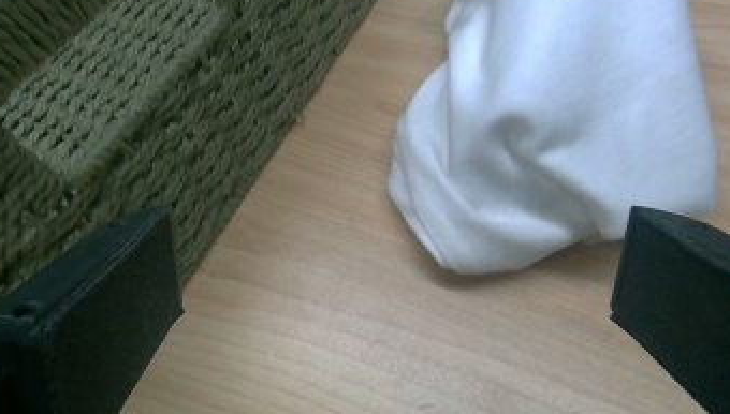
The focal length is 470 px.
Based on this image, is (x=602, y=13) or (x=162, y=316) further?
(x=602, y=13)

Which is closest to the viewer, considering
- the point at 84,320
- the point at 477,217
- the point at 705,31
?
the point at 84,320

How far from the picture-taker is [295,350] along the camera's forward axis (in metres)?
0.171

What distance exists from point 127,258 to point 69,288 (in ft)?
0.037

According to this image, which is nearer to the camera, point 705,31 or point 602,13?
point 602,13

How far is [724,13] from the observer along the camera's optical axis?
247 millimetres

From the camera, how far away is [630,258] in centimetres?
8.7

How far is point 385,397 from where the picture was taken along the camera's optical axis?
0.529 ft

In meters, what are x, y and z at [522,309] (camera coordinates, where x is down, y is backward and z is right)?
(0.038, -0.173, 0.058)

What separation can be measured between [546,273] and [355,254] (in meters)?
0.074

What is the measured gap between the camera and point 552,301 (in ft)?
0.571

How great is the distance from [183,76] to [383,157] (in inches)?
3.71

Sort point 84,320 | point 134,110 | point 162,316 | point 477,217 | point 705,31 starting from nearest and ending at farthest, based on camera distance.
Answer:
1. point 84,320
2. point 162,316
3. point 134,110
4. point 477,217
5. point 705,31

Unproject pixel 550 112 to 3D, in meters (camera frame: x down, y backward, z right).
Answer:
(-0.031, -0.151, 0.060)

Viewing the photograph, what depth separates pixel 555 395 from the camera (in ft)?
0.519

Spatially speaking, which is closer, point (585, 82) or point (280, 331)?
point (585, 82)

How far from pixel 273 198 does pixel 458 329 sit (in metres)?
0.095

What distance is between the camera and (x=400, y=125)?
0.193 m

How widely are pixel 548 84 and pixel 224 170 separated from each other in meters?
0.124

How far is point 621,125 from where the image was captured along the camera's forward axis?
15.7cm

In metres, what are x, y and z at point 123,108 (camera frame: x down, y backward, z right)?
(-0.030, -0.138, -0.073)

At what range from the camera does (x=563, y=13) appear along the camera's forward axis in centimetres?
15.6

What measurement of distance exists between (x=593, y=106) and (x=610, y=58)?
19 millimetres
